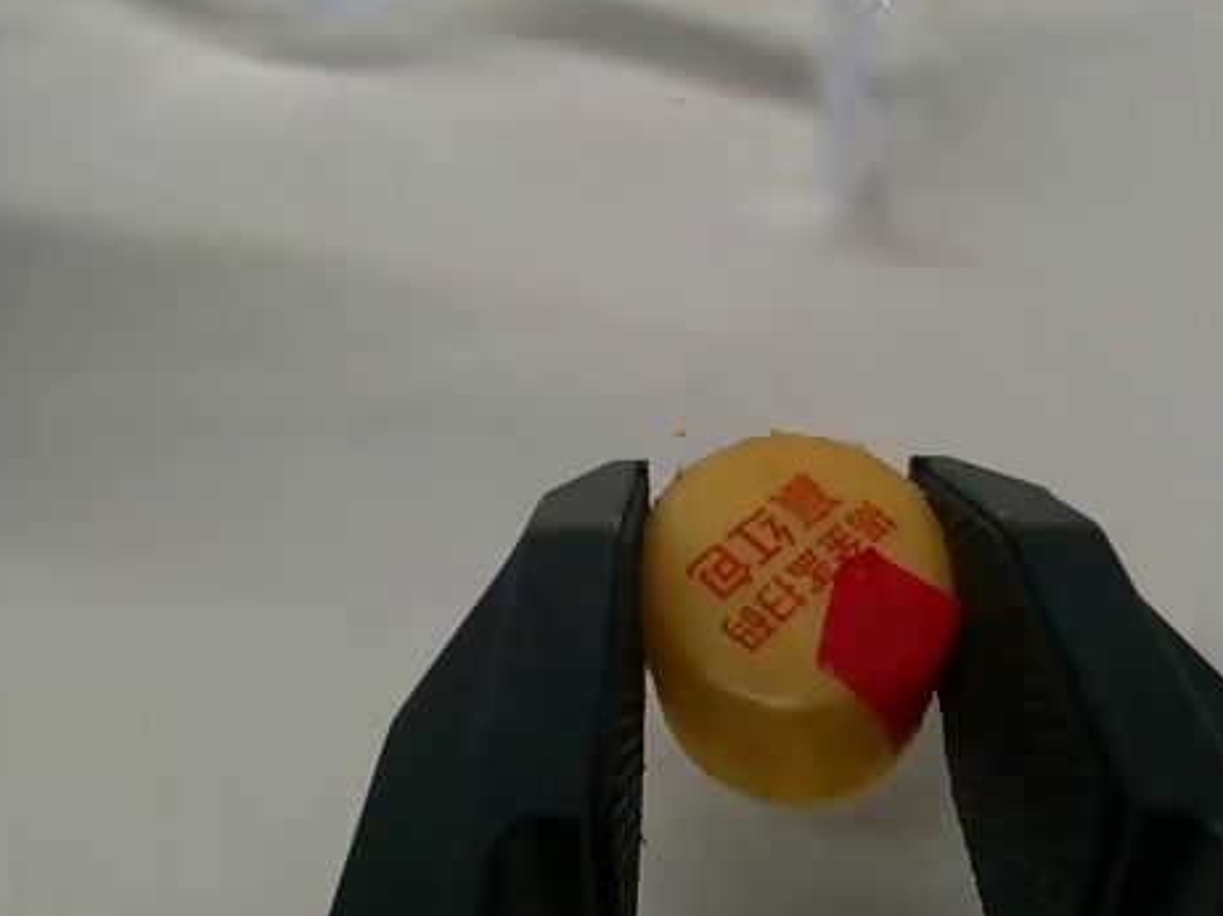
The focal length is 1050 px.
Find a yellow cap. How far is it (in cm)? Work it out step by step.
Pixel: (753, 533)
Endpoints: (799, 435), (799, 800)
Span in pixels = 800 - 435 = 365 px
True span ≈ 3.0 cm
Distance = focal length · true span / span in pixels = 1050 · 3.0 / 365 = 8.6 cm
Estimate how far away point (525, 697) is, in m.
0.06
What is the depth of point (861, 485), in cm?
8.7
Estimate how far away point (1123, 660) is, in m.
0.07
